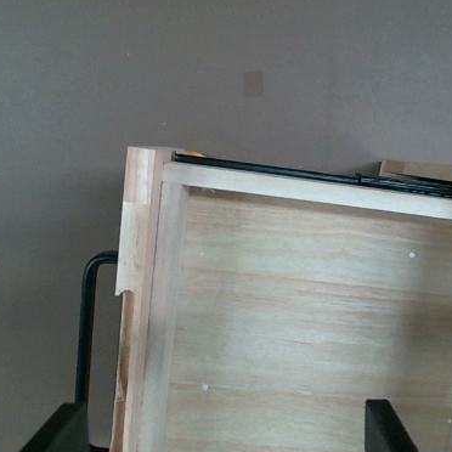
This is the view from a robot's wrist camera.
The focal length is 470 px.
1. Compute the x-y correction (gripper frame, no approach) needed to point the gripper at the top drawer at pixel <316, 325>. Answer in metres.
Right 0.064 metres / down 0.066 metres
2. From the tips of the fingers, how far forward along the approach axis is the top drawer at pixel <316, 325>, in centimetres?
Approx. 23.8 centimetres
